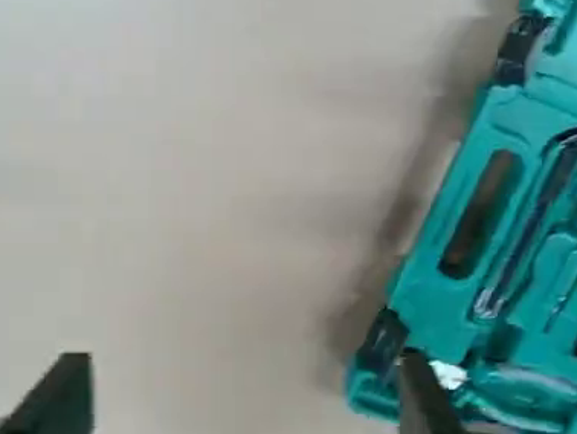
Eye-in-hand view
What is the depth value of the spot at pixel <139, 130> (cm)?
41.8

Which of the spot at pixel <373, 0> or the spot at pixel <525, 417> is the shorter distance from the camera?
spot at pixel <373, 0>

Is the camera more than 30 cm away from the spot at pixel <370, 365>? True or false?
true

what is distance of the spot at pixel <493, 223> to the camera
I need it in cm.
43.3

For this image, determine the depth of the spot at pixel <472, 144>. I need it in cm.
41.3

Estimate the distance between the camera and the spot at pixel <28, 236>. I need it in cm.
43.8

